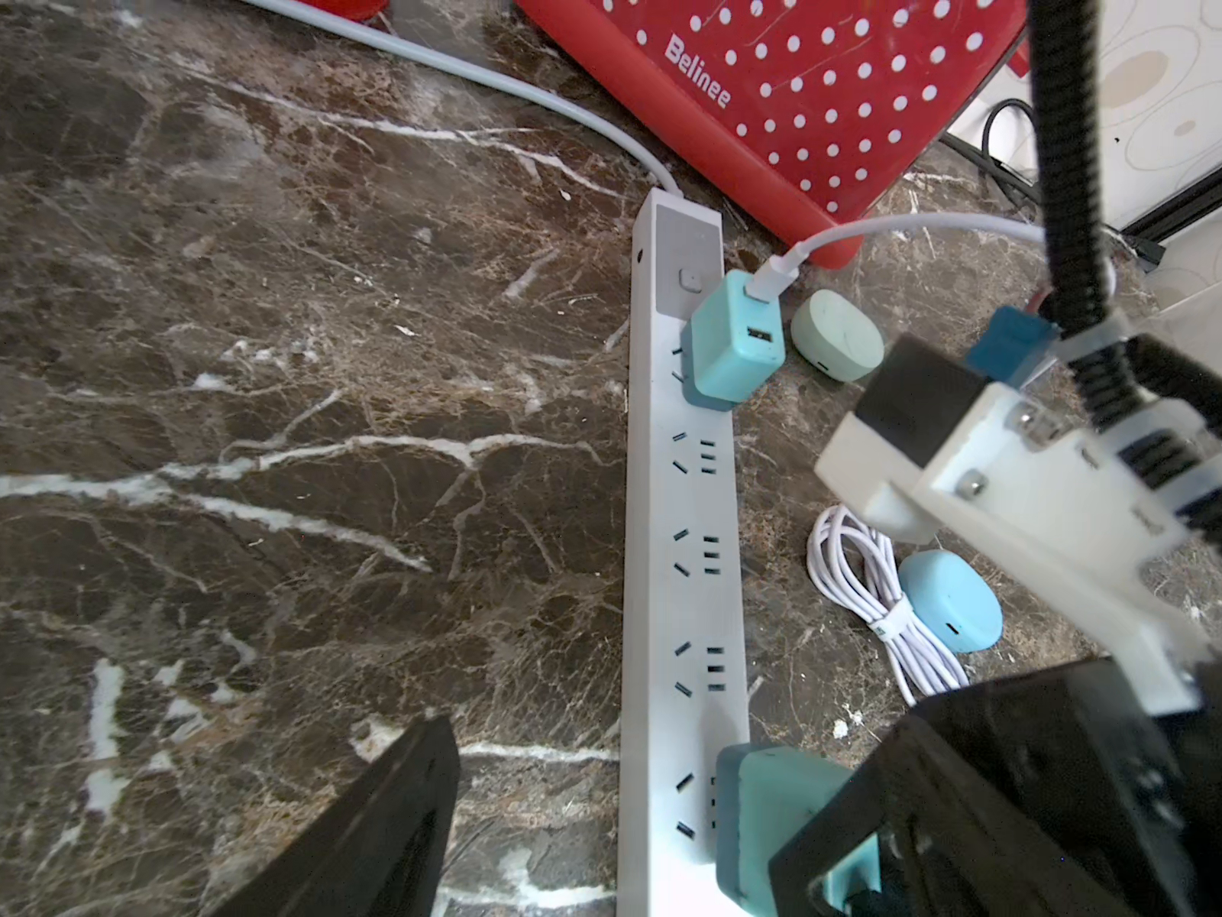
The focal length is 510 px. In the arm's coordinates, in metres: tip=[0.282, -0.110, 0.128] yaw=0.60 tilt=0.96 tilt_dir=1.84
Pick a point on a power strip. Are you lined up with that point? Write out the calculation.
Power strip: pixel (683, 663)
Where the gripper would land if lowered straight down: (531, 725)
Gap right in the picture ≈ 0.050 m
Gap up in the picture ≈ 0.019 m
Picture right, in the arm's axes = (cos(yaw), sin(yaw)) = (cos(0.60), sin(0.60)) = (0.825, 0.565)
Picture up, in the arm's axes = (-sin(yaw), cos(yaw)) = (-0.565, 0.825)
Move = gap right × picture right + gap up × picture up = 0.050 × (0.825, 0.565) + 0.019 × (-0.565, 0.825) = (0.031, 0.044) m
Target = tip + move = (0.282, -0.110) + (0.031, 0.044) = (0.313, -0.066) m
Length of the move = √(0.031² + 0.044²) = 0.054 m
Lined up (within 0.02 m)? 0.054 ≥ 0.02, so no
